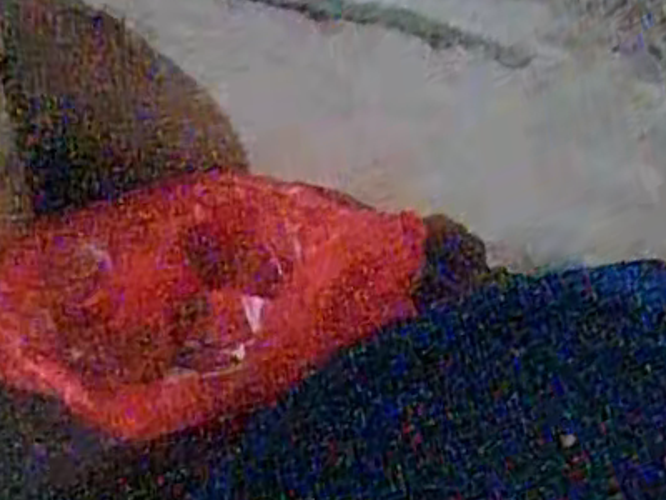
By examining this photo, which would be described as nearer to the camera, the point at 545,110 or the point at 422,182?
the point at 545,110

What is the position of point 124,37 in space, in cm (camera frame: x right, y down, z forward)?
(-13.3, -13.5, 61.4)

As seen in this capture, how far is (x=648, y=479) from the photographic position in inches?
20.37

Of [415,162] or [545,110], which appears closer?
[545,110]

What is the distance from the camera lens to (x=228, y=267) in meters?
0.652

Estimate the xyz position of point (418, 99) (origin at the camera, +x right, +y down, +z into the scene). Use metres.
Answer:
(0.055, -0.097, 0.623)

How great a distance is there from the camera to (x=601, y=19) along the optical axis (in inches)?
21.27

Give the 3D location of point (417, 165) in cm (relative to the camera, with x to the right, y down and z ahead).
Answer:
(5.8, -5.8, 66.2)

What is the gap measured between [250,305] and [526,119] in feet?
0.717

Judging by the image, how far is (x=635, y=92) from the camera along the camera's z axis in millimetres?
567

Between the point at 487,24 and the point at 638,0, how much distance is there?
87 mm

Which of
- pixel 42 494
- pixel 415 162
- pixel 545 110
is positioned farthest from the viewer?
pixel 415 162

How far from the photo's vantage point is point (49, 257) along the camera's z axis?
59.8 cm

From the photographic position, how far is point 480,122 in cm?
61.9

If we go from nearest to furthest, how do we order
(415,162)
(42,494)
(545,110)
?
(42,494), (545,110), (415,162)

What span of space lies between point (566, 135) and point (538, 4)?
96 mm

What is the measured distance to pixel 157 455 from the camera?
558mm

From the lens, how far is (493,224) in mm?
667

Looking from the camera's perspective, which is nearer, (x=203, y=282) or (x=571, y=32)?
(x=571, y=32)

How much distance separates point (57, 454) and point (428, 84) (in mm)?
320

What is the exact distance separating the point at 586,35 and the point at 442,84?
9.8 cm

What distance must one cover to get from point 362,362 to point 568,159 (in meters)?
0.192

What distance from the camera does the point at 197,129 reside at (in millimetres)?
609
